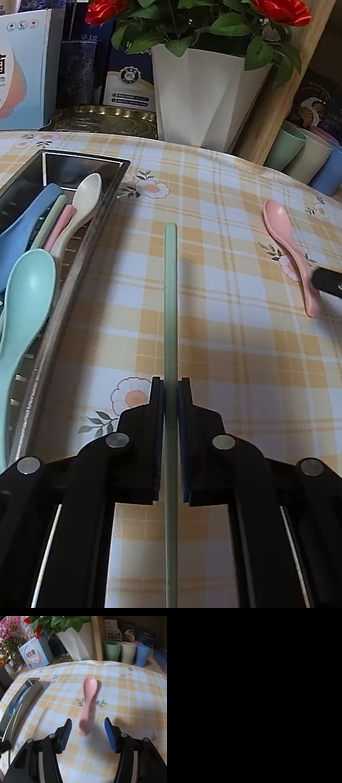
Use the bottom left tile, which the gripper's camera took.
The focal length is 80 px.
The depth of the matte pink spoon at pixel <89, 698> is 7.3 inches.
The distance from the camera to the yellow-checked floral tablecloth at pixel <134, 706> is 6.1 inches.
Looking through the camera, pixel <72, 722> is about 6.4 inches away.
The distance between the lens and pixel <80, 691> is 8.3 inches.
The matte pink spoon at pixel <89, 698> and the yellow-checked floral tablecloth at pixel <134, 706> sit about 4.3 inches from each other.
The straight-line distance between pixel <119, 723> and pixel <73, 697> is 5.0 inches.
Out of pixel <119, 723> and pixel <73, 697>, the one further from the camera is pixel <73, 697>.
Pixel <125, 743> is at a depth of 2.4 inches.
